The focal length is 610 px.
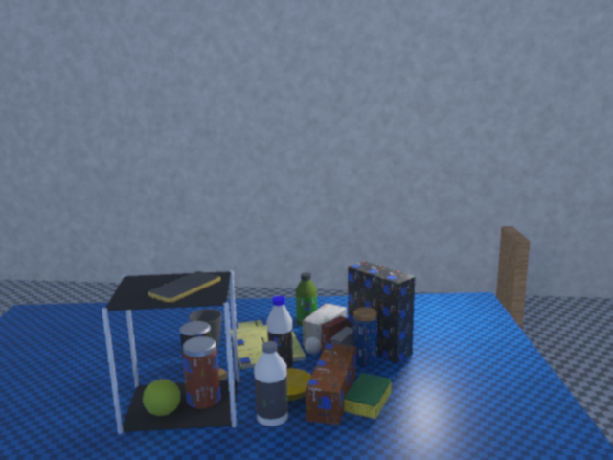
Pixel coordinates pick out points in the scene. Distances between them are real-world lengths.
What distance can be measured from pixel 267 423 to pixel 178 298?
32.6 cm

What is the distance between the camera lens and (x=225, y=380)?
145.0 centimetres

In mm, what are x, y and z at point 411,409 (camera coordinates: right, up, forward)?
(228, -391, 1330)

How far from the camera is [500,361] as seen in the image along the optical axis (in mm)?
1519

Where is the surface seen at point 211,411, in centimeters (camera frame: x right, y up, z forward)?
(-20.8, -39.5, 133.0)

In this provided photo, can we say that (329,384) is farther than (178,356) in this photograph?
No

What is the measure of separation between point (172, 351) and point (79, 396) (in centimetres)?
27.0

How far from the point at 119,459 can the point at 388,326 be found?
2.248 ft

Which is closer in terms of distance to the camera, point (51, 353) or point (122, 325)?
point (51, 353)

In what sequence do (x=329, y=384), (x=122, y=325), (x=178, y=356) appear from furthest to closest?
(x=122, y=325), (x=178, y=356), (x=329, y=384)

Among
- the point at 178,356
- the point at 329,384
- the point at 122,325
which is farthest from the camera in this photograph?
the point at 122,325

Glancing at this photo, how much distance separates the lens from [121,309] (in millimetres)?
1193

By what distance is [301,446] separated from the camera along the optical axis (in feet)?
3.996

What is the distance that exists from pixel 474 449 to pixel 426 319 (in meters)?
0.587

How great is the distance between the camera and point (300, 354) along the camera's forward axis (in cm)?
155.8

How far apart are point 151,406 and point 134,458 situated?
121 millimetres

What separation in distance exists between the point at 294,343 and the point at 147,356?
1.259 feet

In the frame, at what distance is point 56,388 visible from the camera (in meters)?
1.443

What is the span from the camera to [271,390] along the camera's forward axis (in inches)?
49.62

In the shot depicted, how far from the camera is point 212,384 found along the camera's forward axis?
1328mm

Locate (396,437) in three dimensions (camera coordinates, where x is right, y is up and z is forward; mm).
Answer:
(182, -420, 1238)

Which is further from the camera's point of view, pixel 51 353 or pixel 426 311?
pixel 426 311

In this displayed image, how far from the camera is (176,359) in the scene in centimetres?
156.3
